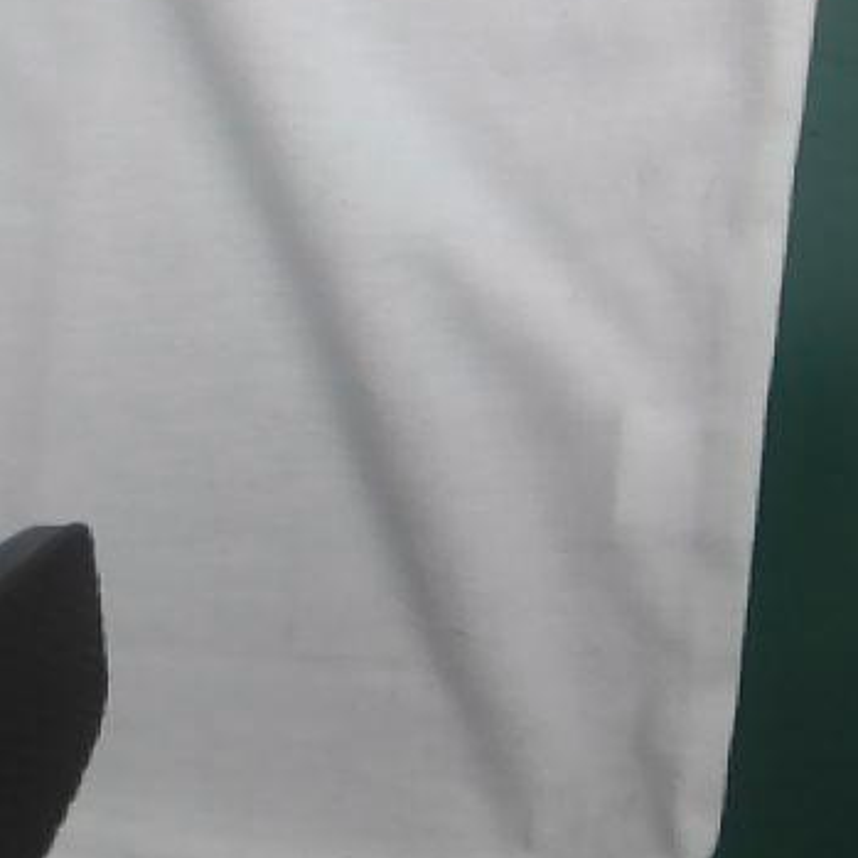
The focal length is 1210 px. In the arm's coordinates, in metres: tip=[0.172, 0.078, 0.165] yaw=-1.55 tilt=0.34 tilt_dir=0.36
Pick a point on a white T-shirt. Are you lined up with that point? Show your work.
White T-shirt: pixel (269, 158)
Spot straight below the gripper: (592, 462)
Offset right in the image: about -0.057 m
Offset up in the image: about 0.052 m
Image right, in the arm's axes = (cos(yaw), sin(yaw)) = (cos(-1.55), sin(-1.55)) = (0.021, -1.000)
Image up, in the arm's axes = (-sin(yaw), cos(yaw)) = (1.000, 0.021)
Move = offset right * image right + offset up * image up = -0.057 * (0.021, -1.000) + 0.052 * (1.000, 0.021) = (0.051, 0.058) m
New position = tip + move = (0.172, 0.078) + (0.051, 0.058) = (0.223, 0.136) m
Distance to move = sqrt(0.051^2 + 0.058^2) = 0.077 m
Lined up (within 0.02 m)? 0.077 >= 0.02, so no
